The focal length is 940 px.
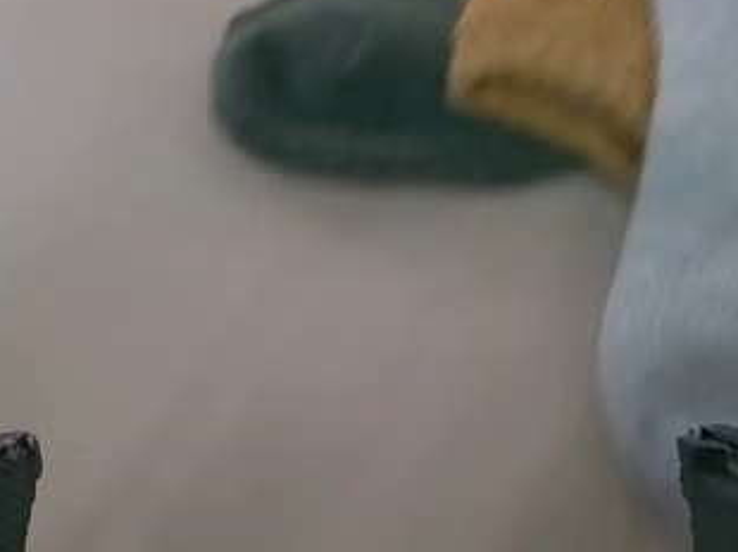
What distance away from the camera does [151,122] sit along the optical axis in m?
0.199

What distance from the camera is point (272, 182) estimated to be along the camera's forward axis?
7.16 inches

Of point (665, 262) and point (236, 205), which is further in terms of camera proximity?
point (236, 205)

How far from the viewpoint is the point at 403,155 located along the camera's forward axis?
0.173 m

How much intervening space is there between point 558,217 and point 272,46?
68 millimetres

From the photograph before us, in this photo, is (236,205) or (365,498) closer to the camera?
(365,498)

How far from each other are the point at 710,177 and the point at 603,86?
0.082 ft

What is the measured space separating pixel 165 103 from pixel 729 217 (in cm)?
11.7

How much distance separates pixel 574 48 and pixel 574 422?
6.4cm

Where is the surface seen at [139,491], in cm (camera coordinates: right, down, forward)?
(-3.7, 3.5, 14.7)

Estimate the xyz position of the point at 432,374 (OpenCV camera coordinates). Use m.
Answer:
(0.010, 0.016, 0.151)

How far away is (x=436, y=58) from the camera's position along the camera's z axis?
0.174 m

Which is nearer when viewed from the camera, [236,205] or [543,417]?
[543,417]

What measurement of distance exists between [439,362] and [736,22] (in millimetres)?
72

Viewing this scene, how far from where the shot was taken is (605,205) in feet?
0.524

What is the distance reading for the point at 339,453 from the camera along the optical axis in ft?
0.480

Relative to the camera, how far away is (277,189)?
18.1 cm

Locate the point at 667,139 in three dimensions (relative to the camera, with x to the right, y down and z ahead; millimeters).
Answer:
(45, -20, 149)

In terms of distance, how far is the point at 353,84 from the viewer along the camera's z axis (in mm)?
177

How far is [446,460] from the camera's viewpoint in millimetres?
142
